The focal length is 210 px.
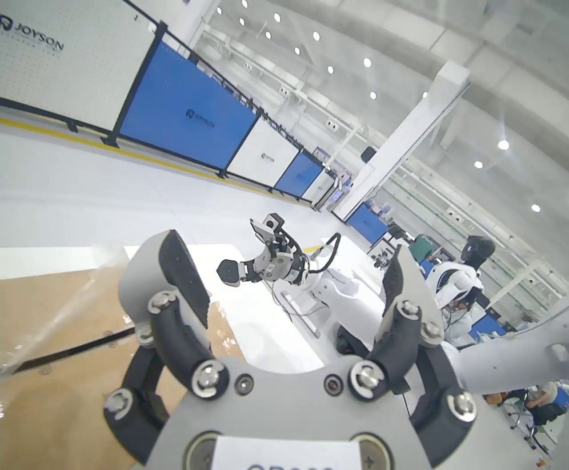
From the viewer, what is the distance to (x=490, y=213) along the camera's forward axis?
5546 millimetres

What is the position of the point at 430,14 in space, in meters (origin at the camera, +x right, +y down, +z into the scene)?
(2.956, -4.637, 3.947)

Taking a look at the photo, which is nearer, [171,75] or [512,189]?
[171,75]

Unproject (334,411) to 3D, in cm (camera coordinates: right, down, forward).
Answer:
(1.2, 4.5, 5.2)

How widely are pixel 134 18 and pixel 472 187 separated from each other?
7.703m

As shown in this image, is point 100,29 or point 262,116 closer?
point 100,29

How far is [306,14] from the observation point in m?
5.566

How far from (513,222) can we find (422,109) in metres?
3.868

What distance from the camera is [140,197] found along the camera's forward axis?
1.719 metres

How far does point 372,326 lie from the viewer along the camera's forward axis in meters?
0.413

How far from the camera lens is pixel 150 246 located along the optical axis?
8.2 cm

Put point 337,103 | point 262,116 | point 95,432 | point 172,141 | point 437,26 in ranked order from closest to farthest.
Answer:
point 95,432 < point 172,141 < point 262,116 < point 437,26 < point 337,103

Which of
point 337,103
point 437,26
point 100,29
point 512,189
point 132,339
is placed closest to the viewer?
point 132,339

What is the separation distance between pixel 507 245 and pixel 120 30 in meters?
8.327

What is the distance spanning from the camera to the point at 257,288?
0.774 metres

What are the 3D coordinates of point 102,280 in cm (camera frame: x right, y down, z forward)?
(-26.3, 6.3, 28.6)

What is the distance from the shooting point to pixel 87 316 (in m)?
0.237

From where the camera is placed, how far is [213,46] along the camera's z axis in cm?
579.5

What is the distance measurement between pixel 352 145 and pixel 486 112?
330.7 cm

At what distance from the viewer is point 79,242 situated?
111.2 centimetres

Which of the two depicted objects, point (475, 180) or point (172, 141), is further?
point (475, 180)

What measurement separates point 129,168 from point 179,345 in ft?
7.966

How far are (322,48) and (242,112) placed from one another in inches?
199.16
